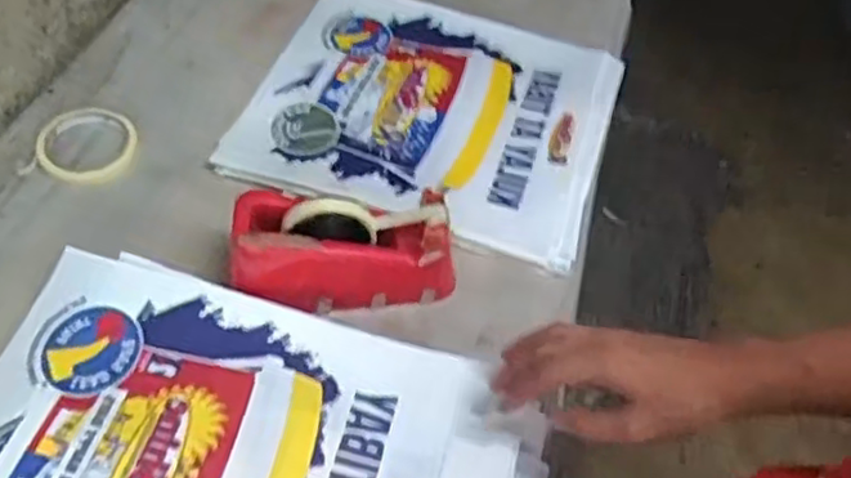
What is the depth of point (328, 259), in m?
0.652
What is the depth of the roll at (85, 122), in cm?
80.5
